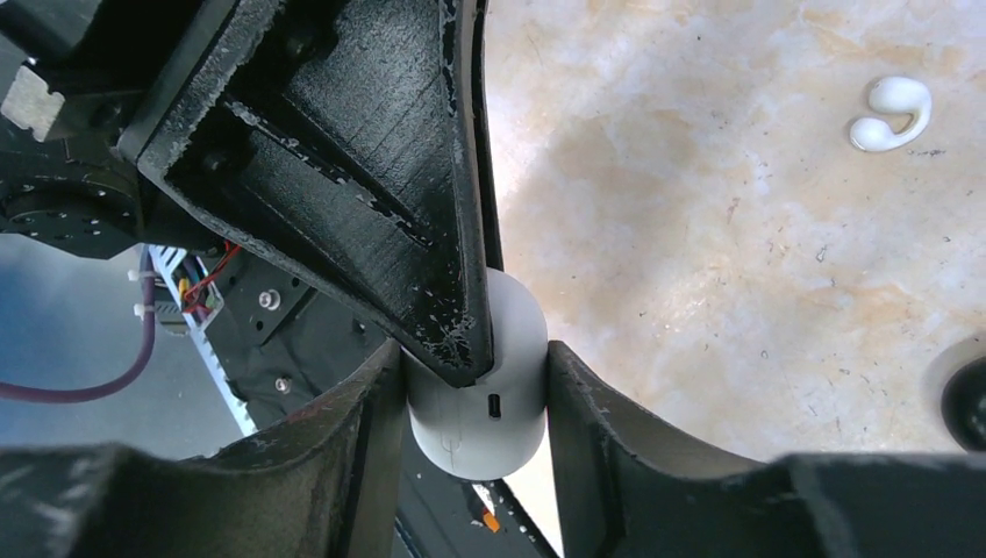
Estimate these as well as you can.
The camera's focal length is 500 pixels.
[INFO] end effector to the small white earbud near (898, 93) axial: 93 millimetres
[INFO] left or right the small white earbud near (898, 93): right
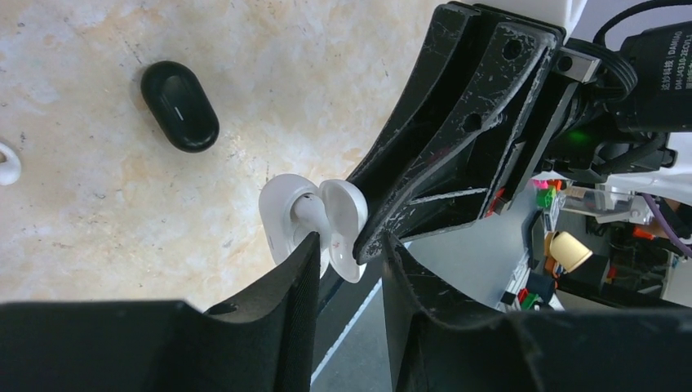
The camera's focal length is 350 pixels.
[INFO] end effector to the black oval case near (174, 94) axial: 129 millimetres
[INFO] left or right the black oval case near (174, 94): left
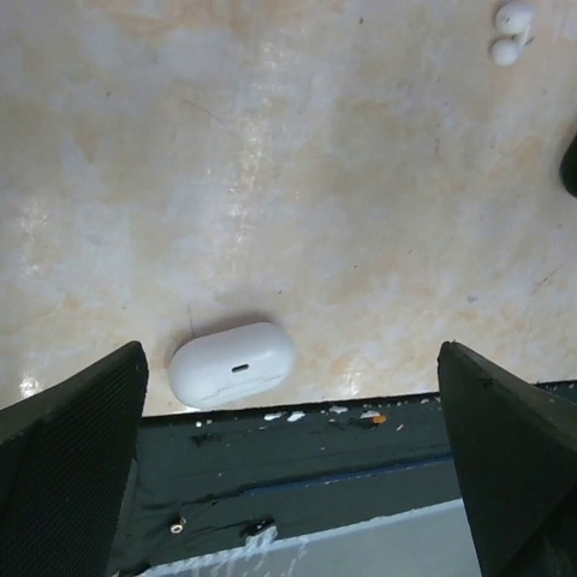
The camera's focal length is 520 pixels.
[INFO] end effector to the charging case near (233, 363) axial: 57 millimetres
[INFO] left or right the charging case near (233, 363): left
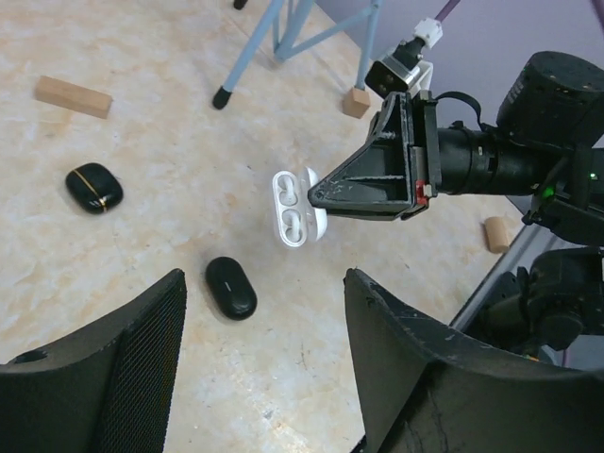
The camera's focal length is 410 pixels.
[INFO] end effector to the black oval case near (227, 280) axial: 135 millimetres
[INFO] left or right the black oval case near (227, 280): left
